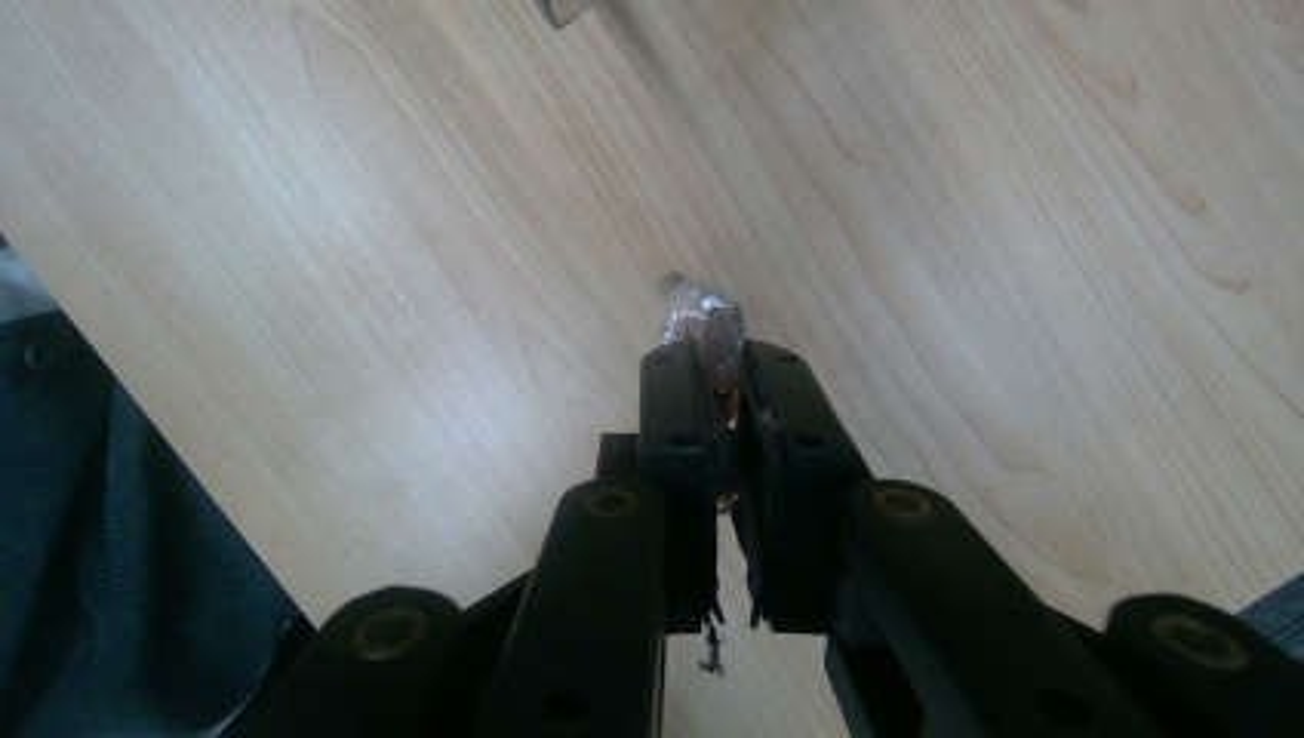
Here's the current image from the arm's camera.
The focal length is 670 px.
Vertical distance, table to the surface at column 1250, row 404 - 0.000 m
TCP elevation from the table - 0.126 m
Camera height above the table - 0.236 m
